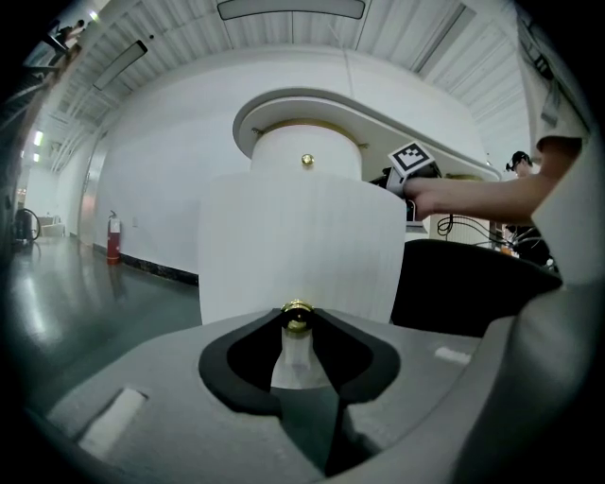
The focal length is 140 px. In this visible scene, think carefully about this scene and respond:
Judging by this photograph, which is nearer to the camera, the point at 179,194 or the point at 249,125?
the point at 249,125

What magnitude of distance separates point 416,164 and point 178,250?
126.2 centimetres

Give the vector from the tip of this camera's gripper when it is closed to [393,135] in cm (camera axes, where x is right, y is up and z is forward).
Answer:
(25.5, 34.8, 19.7)

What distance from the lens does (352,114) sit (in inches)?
10.76

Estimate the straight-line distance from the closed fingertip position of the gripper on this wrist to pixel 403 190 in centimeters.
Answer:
23.8

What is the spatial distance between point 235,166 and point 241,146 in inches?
17.50

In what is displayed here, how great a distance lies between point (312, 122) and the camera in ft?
1.004

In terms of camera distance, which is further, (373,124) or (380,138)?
(380,138)

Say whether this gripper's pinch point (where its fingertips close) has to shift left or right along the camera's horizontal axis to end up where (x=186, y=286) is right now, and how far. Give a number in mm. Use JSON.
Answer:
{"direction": "left", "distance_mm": 787}

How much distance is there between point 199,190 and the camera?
82.3cm

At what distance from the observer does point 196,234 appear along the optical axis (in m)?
0.829

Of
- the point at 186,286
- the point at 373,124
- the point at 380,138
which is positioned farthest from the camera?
the point at 186,286

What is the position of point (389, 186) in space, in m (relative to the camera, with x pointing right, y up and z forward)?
(0.156, 0.093, 0.218)

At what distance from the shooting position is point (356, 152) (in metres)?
0.375

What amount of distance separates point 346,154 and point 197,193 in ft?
3.158

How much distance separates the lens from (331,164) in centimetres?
31.9

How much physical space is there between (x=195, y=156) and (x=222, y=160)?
25.7cm

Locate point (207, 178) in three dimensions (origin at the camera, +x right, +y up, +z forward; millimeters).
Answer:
(-628, 417, 823)

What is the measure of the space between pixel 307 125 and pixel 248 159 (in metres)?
0.672

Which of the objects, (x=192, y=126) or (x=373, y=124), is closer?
(x=373, y=124)

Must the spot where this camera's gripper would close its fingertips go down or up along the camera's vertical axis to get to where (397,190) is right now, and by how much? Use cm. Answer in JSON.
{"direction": "up", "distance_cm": 13.8}

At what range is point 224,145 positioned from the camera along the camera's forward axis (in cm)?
81.9

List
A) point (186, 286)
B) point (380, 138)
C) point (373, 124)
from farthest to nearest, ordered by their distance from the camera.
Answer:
point (186, 286) → point (380, 138) → point (373, 124)

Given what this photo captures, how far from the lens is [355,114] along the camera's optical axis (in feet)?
0.888

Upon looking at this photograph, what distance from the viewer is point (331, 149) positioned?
0.316m

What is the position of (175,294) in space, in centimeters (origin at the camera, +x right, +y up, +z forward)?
(-77.5, -33.9, 68.6)

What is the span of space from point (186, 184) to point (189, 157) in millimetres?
224
